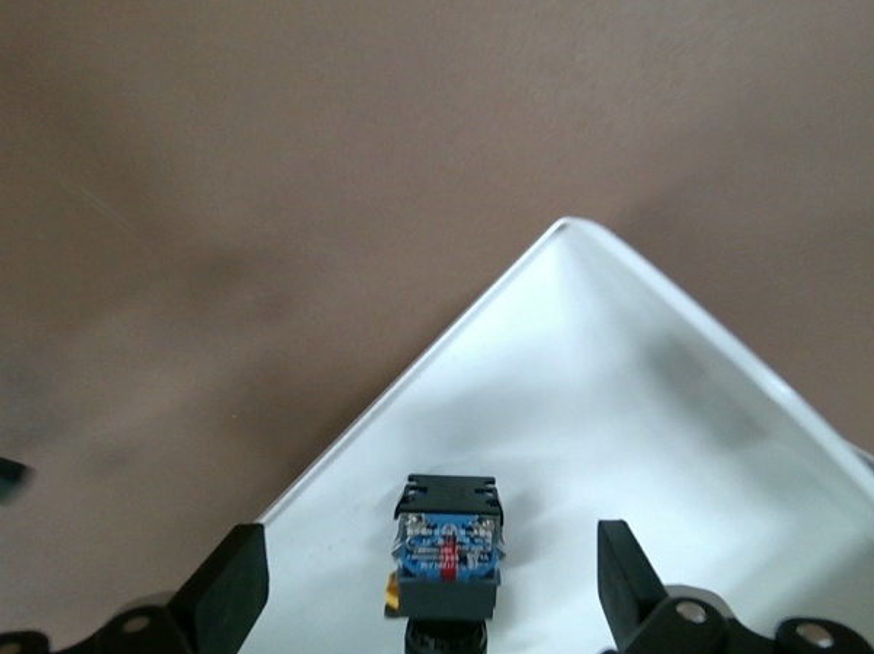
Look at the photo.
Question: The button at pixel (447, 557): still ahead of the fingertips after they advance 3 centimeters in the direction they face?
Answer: No.

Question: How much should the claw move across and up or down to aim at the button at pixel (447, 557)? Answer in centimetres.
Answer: right by 0.4; down by 1.6

